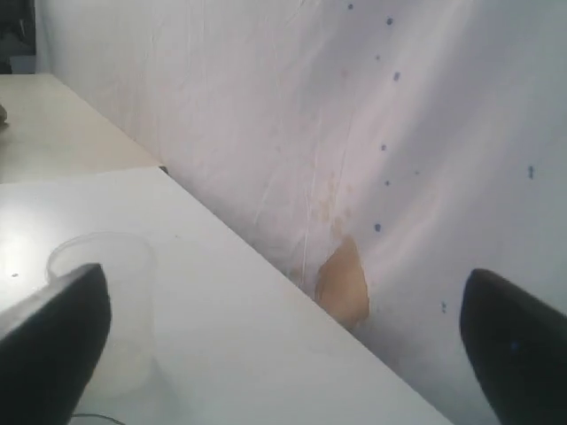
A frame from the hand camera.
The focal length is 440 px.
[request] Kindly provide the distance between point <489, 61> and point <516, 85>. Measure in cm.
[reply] approximately 3.6 cm
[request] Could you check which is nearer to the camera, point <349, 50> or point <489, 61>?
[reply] point <489, 61>
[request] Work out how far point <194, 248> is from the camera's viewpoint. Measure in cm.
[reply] approximately 75.0 cm
